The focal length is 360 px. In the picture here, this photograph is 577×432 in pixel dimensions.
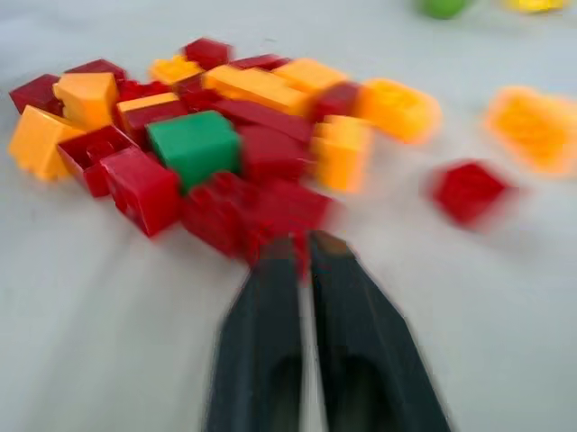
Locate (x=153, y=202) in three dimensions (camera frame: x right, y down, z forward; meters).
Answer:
(-0.057, -0.006, 0.156)

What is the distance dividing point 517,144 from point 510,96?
0.099 ft

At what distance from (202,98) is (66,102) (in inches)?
2.97

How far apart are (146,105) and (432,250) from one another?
16.6 cm

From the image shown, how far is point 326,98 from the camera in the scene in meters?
0.212

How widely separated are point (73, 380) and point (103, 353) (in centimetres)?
1.2

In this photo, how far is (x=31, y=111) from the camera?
184 millimetres

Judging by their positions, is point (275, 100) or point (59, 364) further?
point (275, 100)

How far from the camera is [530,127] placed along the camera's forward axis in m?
0.208

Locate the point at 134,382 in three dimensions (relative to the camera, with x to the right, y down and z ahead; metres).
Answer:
(-0.054, 0.060, 0.127)

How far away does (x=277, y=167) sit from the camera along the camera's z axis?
6.74 inches

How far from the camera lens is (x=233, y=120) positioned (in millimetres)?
196

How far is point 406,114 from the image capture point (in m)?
0.204

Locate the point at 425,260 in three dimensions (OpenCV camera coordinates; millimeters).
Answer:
(66, 21, 164)

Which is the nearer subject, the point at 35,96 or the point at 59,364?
the point at 59,364

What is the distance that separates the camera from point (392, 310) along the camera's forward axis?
7.0cm

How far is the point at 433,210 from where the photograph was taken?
184mm

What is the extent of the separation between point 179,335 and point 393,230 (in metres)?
0.108

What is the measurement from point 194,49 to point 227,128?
11.1cm

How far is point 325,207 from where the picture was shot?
15.3 cm

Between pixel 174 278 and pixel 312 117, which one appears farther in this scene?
pixel 312 117
